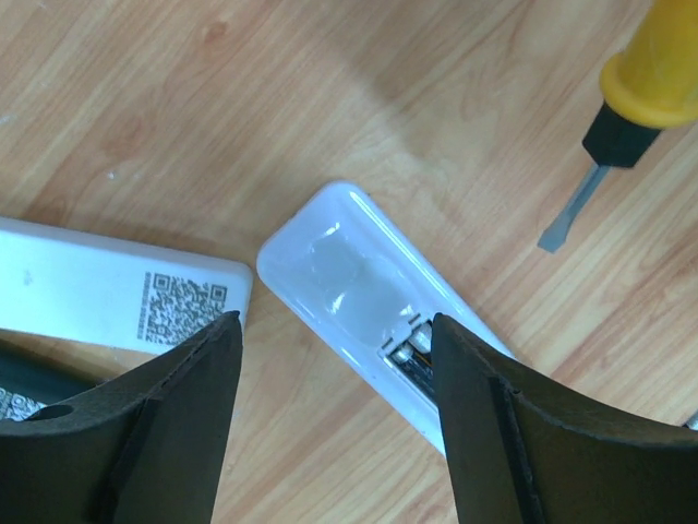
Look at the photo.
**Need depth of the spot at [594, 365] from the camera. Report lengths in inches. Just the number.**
8.2

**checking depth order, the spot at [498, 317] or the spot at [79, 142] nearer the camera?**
spot at [79, 142]

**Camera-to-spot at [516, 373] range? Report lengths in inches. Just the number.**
3.9

